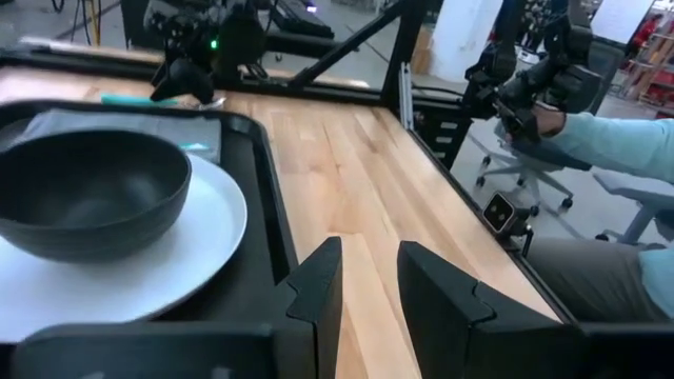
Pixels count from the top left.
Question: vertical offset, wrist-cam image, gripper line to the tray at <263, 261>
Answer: 0.107 m down

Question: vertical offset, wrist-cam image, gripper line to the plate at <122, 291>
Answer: 0.100 m down

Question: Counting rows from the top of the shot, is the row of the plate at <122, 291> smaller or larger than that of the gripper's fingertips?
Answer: larger

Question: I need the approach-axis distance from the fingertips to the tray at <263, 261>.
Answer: 0.167 m

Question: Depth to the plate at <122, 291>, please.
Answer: 0.252 m

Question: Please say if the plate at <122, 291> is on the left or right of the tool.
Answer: left

